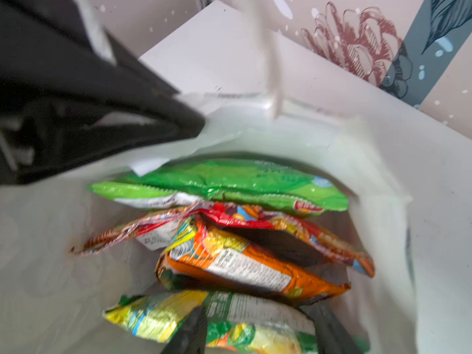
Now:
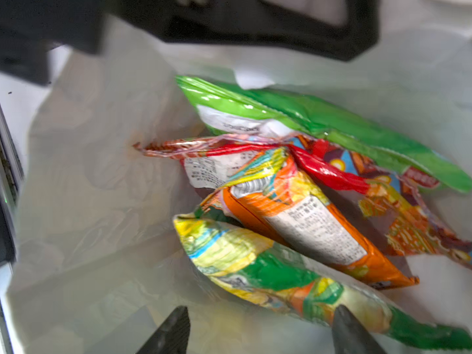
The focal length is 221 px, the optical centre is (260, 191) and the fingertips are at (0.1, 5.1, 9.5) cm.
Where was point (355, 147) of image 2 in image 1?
[245, 199]
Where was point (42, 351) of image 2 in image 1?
out of view
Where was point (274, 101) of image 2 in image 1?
[173, 178]
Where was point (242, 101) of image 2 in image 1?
[143, 189]
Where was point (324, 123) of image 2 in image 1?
[218, 185]
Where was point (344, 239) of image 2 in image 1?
[268, 273]
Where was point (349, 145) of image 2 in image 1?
[240, 198]
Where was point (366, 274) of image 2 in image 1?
[301, 293]
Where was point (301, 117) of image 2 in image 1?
[199, 185]
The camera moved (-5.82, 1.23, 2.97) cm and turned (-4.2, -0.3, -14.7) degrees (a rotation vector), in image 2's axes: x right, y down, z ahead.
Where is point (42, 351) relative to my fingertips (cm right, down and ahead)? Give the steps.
Match in image 1: out of view, so can't triangulate
Depth ≈ 9.2 cm
Right of the camera ≈ -9.1 cm
Down from the camera ≈ 6.2 cm
From the fingertips = (right, down, depth) - fingertips = (-9.1, 6.2, 9.2) - (0.1, 5.1, 9.5) = (-9.2, 1.1, -0.3) cm
Is that point where the fingertips would close? no
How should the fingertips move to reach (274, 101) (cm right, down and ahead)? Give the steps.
Match in image 1: (173, 178)
Lens distortion: small
Corrected for the turn = (173, 178) rotated by (4.2, 0.3, 14.7) degrees = (182, 140)
Shift in x = 182 - 274 = -92 px
Pixels from centre = 182 - 260 = -78 px
Depth = (focal length * move right - pixels from centre * move ahead) / shift = (221 * (-5.82) - (-78) * 2.97) / (-92) = (-1286.22 - (-231.66)) / (-92) = -1054.56 / (-92) = 11.5 cm
Right of the camera ≈ 0.7 cm
Down from the camera ≈ -4.3 cm
From the fingertips = (right, down, depth) - fingertips = (0.7, -4.3, 11.5) - (0.1, 5.1, 9.5) = (0.6, -9.4, 2.0) cm
Is that point where the fingertips would close? no
